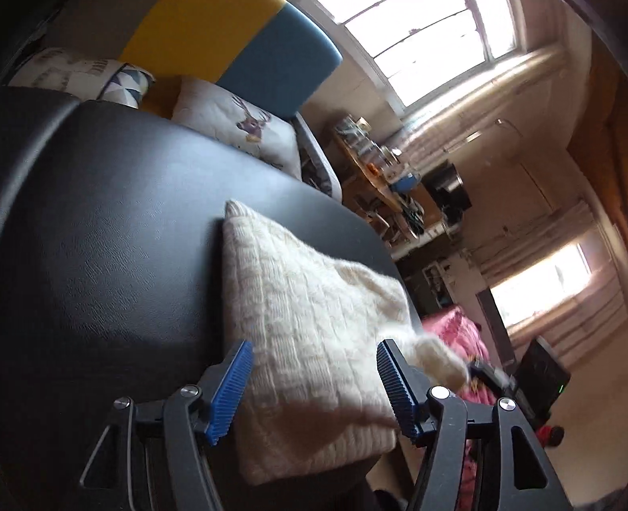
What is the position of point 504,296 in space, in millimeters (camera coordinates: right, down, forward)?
(2272, 433, 2260)

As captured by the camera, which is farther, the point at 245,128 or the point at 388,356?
the point at 245,128

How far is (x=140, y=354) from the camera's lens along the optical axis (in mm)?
150

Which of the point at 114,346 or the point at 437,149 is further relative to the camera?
the point at 437,149

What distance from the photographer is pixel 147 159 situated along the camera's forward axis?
0.840 ft

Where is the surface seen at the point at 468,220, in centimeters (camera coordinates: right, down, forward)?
(190.3, -47.3, 261.0)

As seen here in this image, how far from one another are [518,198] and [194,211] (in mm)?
3344

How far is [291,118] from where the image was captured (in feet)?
3.12

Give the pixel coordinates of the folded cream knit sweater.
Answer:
[311,336]

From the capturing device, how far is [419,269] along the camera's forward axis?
8.995ft

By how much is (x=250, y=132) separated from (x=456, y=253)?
2.73m

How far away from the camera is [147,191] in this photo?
237 millimetres

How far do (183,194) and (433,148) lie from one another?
177.3cm

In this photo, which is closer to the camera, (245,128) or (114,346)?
(114,346)

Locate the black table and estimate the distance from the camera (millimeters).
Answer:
(107, 244), 172 millimeters

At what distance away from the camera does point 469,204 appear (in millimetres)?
2407

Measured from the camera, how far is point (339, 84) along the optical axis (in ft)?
3.76

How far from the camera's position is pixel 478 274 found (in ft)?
8.02

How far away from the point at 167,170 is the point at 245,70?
2.281 ft
